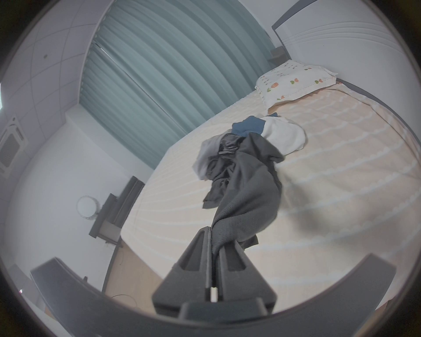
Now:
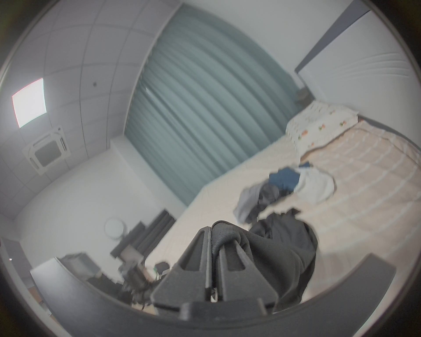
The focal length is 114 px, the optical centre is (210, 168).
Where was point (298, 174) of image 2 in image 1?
[264, 120]
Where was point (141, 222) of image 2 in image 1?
[111, 195]
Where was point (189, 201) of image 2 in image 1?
[156, 165]
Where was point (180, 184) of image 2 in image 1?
[145, 149]
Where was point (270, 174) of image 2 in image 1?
[233, 123]
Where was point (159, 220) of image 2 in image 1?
[130, 188]
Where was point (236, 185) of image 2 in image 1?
[200, 141]
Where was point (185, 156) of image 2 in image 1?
[147, 117]
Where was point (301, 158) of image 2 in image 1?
[269, 110]
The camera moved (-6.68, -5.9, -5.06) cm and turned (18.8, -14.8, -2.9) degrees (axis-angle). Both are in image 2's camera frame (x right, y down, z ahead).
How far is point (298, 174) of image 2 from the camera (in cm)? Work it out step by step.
Same point in image 1: (264, 120)
Lens distortion: too large to triangulate
Depth ≈ 37.1 cm
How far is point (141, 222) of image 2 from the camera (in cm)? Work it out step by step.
Same point in image 1: (111, 195)
Lens distortion: too large to triangulate
Depth ≈ 218.1 cm
